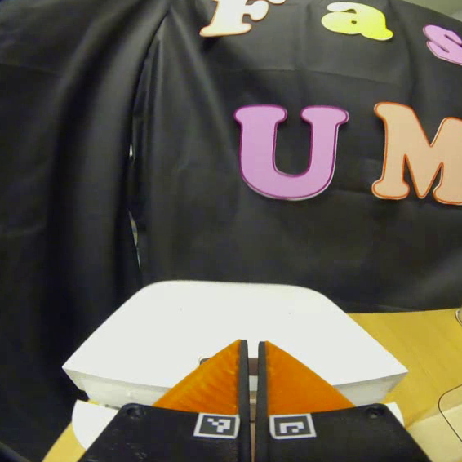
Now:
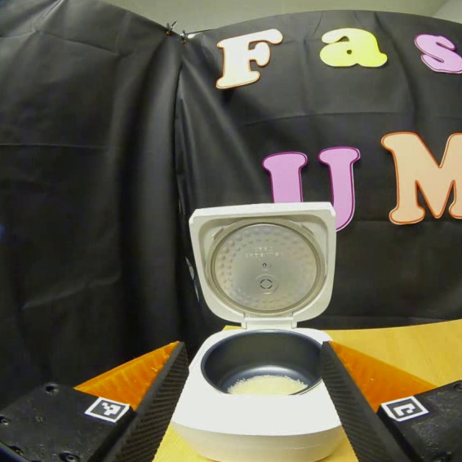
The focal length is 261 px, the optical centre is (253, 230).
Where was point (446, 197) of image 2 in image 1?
[432, 177]
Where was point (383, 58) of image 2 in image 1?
[388, 34]
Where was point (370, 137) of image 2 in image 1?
[362, 102]
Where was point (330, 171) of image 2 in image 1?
[311, 130]
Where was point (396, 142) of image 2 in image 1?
[389, 112]
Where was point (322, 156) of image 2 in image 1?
[305, 113]
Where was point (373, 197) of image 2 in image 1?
[355, 165]
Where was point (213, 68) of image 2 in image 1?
[201, 18]
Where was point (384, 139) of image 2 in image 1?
[378, 107]
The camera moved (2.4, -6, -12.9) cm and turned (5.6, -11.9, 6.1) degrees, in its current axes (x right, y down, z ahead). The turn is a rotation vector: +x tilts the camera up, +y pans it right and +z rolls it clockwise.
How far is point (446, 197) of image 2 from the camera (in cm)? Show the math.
In image 1: (432, 177)
Lens distortion: too large to triangulate
Estimated depth ≈ 65.8 cm
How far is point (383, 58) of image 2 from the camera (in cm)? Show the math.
In image 1: (388, 34)
Lens distortion: too large to triangulate
Estimated depth ≈ 64.6 cm
